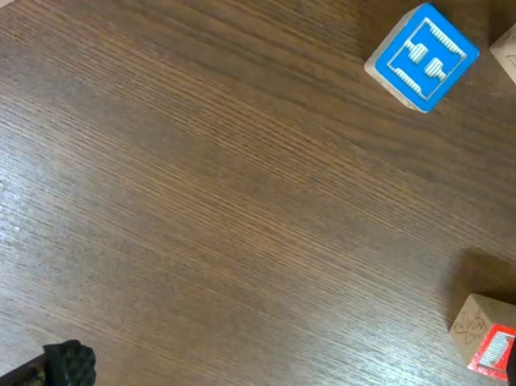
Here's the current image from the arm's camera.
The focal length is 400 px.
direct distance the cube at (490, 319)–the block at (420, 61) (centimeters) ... 12.8
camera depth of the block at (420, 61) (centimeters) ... 15.4
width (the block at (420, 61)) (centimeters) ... 3.2
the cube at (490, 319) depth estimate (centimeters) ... 19.5
